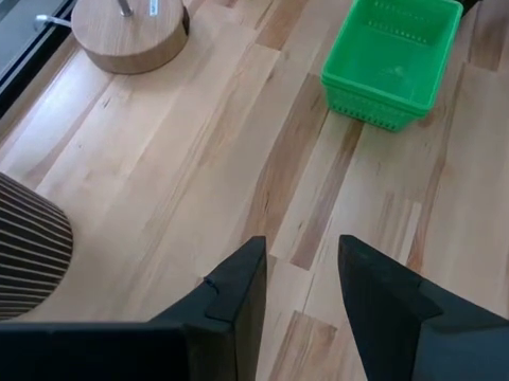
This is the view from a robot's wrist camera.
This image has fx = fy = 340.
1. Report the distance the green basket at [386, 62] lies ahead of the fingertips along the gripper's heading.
about 370 millimetres
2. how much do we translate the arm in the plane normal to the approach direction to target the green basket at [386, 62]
right 130 millimetres, up 63 millimetres
